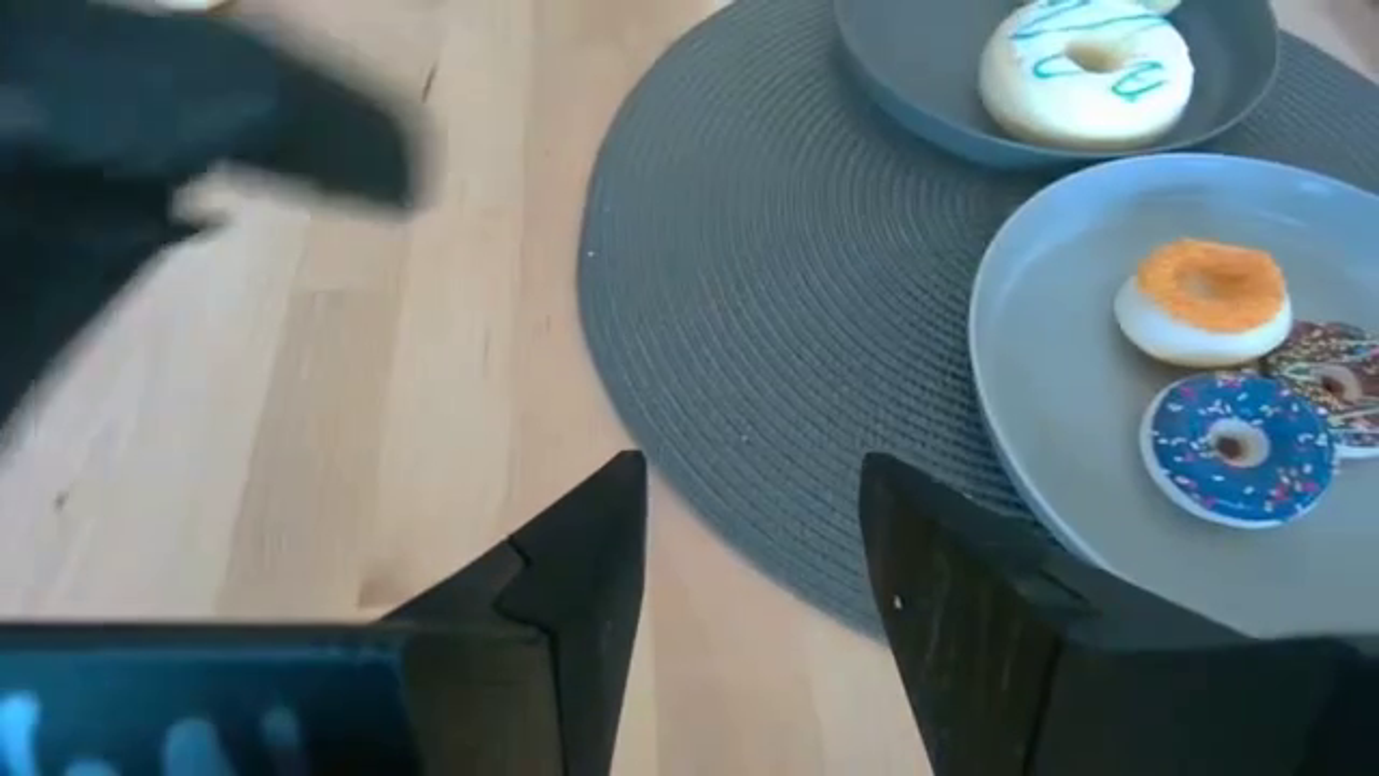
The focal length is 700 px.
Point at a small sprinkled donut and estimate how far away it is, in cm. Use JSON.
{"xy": [1237, 451], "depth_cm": 20.9}
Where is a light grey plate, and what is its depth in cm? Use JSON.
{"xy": [1285, 580], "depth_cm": 20.9}
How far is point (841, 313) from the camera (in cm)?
26.8
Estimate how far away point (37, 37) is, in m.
0.088
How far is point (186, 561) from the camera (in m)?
0.230
